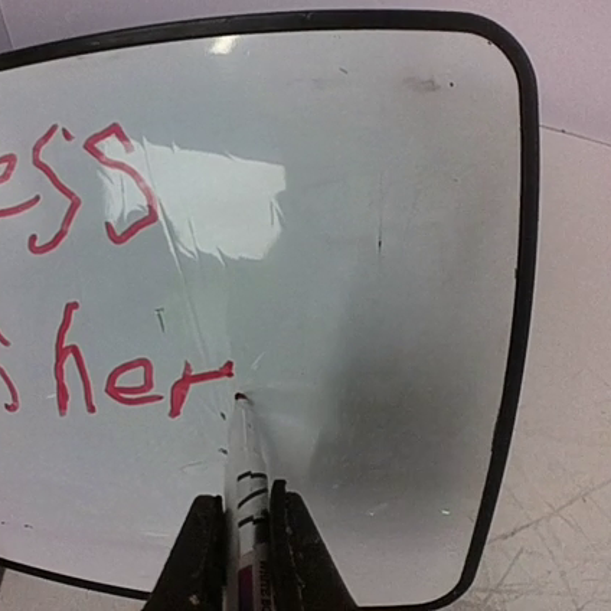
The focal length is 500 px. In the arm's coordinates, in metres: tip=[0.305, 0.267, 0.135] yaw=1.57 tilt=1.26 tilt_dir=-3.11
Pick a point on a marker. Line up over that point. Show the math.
Marker: pixel (247, 470)
Going straight down, the gripper lands at: (280, 597)
Offset right in the image ≈ -0.002 m
Offset up in the image ≈ 0.010 m
Image right, in the arm's axes = (cos(yaw), sin(yaw)) = (cos(1.57), sin(1.57)) = (0.001, 1.000)
Image up, in the arm's axes = (-sin(yaw), cos(yaw)) = (-1.000, 0.001)
Move = offset right * image right + offset up * image up = -0.002 * (0.001, 1.000) + 0.010 * (-1.000, 0.001) = (-0.010, -0.002) m
Target = tip + move = (0.305, 0.267) + (-0.010, -0.002) = (0.295, 0.265) m
Distance to move = sqrt((-0.010)^2 + (-0.002)^2) = 0.010 m
Lined up to begin with (within 0.02 m)? 0.010 < 0.02, so yes
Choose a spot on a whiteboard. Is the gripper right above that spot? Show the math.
Whiteboard: pixel (58, 254)
Going straight down, the gripper lands at: (280, 597)
Offset right in the image ≈ -0.058 m
Offset up in the image ≈ 0.074 m
Image right, in the arm's axes = (cos(yaw), sin(yaw)) = (cos(1.57), sin(1.57)) = (0.001, 1.000)
Image up, in the arm's axes = (-sin(yaw), cos(yaw)) = (-1.000, 0.001)
Move = offset right * image right + offset up * image up = -0.058 * (0.001, 1.000) + 0.074 * (-1.000, 0.001) = (-0.074, -0.058) m
Target = tip + move = (0.305, 0.267) + (-0.074, -0.058) = (0.231, 0.209) m
Distance to move = sqrt((-0.074)^2 + (-0.058)^2) = 0.094 m
Lined up (within 0.02 m)? 0.094 >= 0.02, so no
